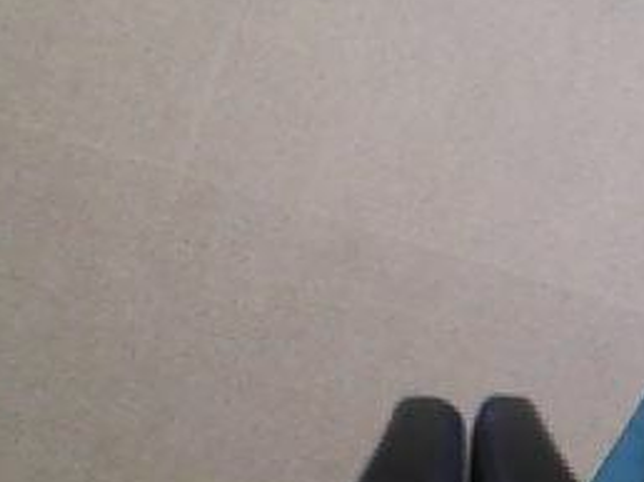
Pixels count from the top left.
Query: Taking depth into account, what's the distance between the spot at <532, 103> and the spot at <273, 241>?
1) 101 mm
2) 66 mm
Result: 2
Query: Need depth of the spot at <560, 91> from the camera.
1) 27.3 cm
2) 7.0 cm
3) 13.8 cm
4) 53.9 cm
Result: 1
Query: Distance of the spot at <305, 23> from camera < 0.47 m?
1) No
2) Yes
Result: 2
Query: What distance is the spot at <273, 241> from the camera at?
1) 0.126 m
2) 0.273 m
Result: 2
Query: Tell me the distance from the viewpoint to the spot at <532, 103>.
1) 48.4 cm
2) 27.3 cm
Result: 2
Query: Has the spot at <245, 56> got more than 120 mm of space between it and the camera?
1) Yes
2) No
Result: 1
